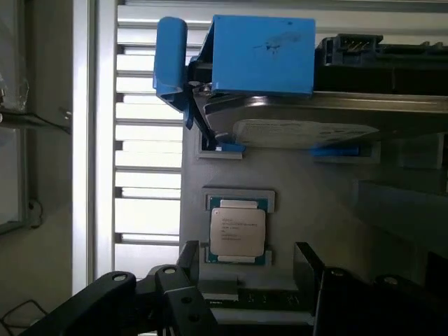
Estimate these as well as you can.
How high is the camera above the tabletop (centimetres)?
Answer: Approx. 22.8 cm
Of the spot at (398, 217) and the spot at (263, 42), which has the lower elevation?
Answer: The spot at (398, 217)
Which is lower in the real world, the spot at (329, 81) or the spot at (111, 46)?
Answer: The spot at (111, 46)
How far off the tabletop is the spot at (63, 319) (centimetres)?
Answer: Approx. 16.2 cm
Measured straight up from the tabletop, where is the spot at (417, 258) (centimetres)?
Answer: Approx. 0.0 cm
